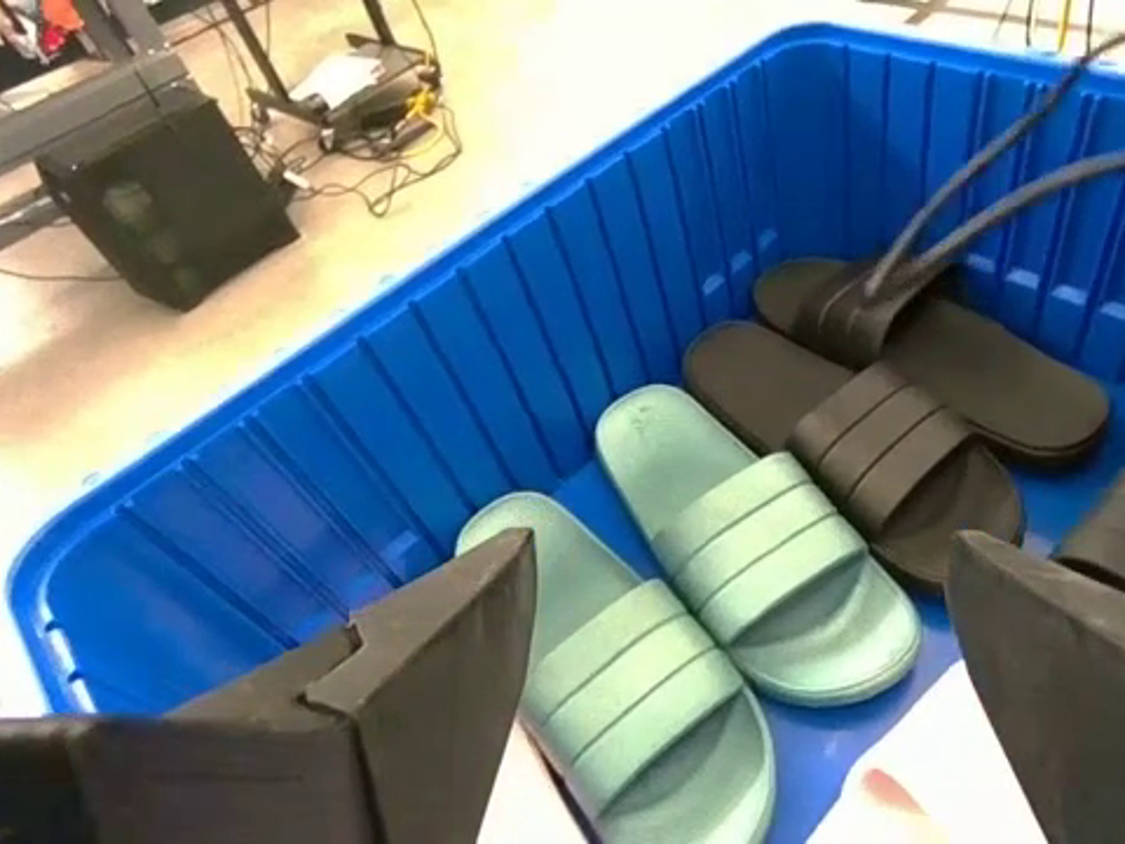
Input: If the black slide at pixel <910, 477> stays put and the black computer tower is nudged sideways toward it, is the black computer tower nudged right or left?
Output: Right.
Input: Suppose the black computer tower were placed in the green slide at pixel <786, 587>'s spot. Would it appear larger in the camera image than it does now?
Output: Yes.
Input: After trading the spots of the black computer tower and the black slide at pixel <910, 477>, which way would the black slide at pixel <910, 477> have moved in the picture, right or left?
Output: Left.
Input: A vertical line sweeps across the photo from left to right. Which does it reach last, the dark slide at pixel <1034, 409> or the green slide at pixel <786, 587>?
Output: The dark slide.
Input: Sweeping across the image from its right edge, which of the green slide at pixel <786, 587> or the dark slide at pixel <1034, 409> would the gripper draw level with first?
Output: The dark slide.
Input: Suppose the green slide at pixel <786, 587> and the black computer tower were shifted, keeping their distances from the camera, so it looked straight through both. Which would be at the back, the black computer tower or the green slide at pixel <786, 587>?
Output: The black computer tower.
